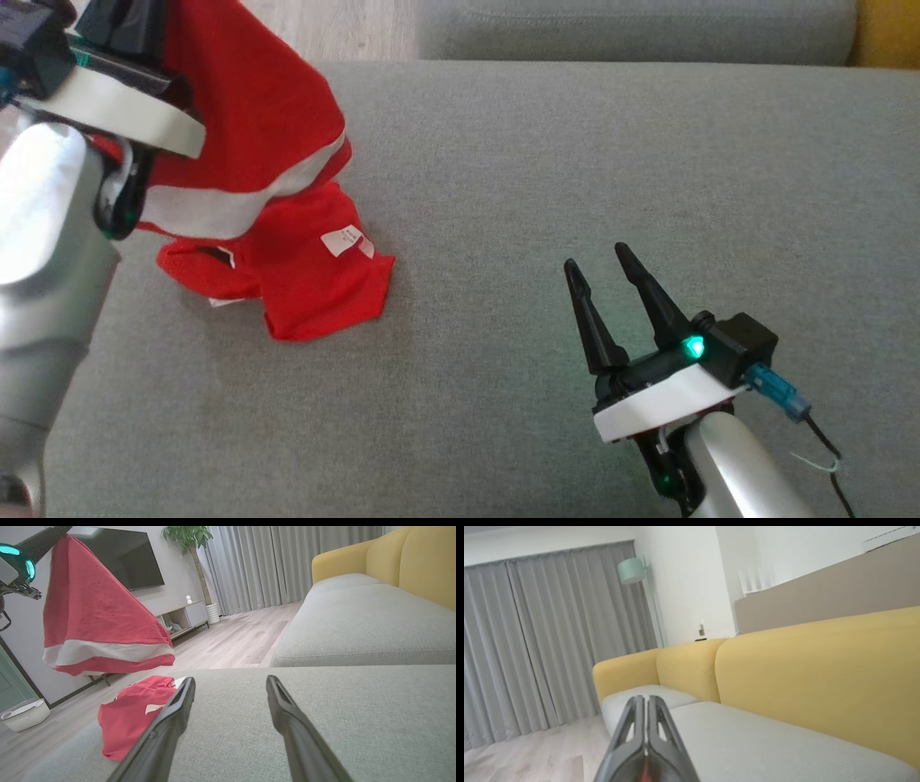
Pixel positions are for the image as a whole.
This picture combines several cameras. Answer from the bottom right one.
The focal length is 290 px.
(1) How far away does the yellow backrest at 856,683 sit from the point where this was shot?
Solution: 0.87 m
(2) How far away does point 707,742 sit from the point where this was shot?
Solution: 0.97 m
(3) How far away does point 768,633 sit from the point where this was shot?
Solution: 1.32 m
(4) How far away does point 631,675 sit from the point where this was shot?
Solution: 2.69 m
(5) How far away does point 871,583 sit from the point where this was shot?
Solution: 1.13 m
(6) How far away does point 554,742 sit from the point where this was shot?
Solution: 2.47 m
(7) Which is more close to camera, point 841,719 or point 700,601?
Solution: point 841,719
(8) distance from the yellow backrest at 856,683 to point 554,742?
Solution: 2.48 m
